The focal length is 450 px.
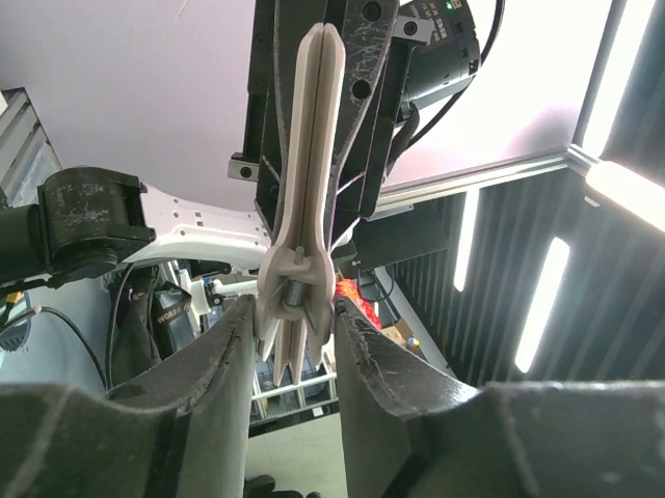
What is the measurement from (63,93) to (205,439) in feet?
2.20

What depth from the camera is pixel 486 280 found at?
359.4 cm

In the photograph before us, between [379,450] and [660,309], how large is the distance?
102.99 inches

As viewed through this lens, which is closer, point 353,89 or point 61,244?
point 353,89

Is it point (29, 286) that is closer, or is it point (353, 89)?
point (353, 89)

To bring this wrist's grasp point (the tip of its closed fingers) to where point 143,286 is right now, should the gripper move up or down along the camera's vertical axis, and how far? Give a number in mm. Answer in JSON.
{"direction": "down", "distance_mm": 46}

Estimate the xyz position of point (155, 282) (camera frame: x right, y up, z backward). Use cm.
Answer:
(-31.2, -5.9, -76.3)

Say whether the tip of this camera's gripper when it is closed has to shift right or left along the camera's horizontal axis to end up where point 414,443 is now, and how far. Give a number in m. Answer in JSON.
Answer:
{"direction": "right", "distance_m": 0.022}

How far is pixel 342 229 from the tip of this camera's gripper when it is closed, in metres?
0.07

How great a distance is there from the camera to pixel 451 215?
150.22 inches

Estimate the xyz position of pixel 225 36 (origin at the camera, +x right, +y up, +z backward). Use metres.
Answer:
(-0.147, 0.293, -0.605)

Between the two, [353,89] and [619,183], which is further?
[619,183]

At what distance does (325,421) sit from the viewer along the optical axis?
14.240 feet

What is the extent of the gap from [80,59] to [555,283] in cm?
278.0

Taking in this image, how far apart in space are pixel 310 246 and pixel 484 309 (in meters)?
3.83

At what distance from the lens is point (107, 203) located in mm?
350

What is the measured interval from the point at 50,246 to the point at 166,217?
10.1cm

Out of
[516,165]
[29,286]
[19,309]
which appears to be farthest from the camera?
[516,165]

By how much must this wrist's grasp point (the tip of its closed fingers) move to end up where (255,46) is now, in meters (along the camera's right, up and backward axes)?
(-0.023, 0.111, -0.053)

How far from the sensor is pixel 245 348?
108mm

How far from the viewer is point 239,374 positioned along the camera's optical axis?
9.7cm

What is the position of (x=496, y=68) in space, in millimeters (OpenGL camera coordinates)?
(265, 294, -747)

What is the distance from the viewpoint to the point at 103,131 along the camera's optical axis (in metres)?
0.63

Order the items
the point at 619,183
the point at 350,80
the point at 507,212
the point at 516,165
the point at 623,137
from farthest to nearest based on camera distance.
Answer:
the point at 507,212 > the point at 623,137 > the point at 516,165 > the point at 619,183 > the point at 350,80

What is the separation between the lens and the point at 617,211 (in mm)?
788

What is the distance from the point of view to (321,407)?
433.8cm

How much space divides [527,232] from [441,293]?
4.969 feet
